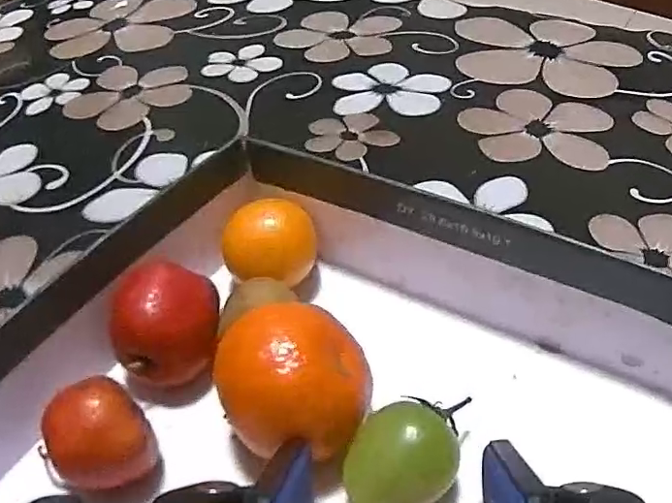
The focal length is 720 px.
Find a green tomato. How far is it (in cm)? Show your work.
Pixel: (400, 461)
Edges: (347, 450), (459, 467)
Span in the image = √((459 − 347)² + (467 − 450)²) = 113 px
Real span ≈ 2.7 cm
Depth = focal length × real span ÷ span in the image = 720 × 2.7 ÷ 113 = 17.2 cm
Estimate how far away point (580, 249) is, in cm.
19.2
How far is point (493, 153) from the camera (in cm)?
30.4
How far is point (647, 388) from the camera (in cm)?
20.5
